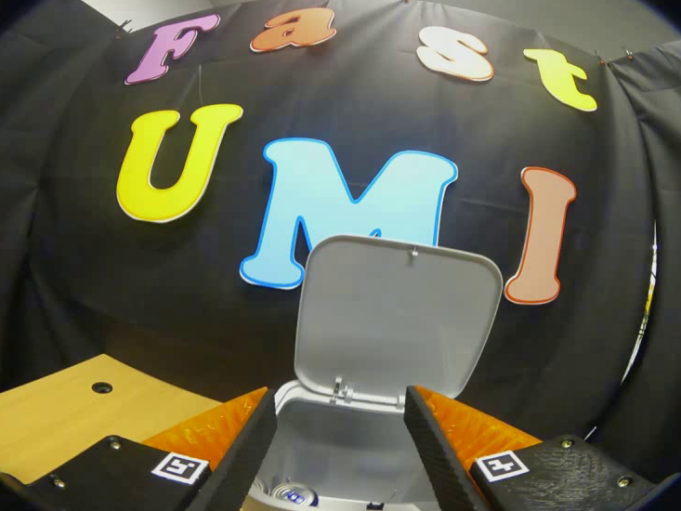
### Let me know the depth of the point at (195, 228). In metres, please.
Depth: 0.52 metres.

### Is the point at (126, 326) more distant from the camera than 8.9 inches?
Yes

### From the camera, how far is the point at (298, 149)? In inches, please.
The point at (298, 149) sits about 19 inches away.

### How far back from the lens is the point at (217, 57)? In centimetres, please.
Close to 53 centimetres.

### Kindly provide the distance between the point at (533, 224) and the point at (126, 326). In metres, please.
The distance is about 0.92 metres.

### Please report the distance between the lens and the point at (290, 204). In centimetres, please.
Roughly 49 centimetres.

